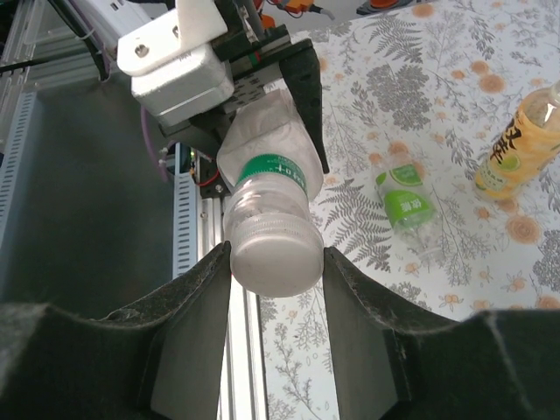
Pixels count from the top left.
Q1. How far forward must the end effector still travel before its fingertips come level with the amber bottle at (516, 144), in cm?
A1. 22 centimetres forward.

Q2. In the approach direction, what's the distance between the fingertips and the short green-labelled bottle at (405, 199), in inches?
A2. 9 inches from the fingertips.

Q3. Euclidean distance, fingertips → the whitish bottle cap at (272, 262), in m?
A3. 0.01 metres from the fingertips.

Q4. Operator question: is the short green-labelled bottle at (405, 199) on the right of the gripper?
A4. yep

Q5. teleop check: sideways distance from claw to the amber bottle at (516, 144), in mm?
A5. About 264 millimetres to the right.

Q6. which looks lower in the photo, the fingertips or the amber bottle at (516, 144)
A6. In the photo, the fingertips appear lower than the amber bottle at (516, 144).

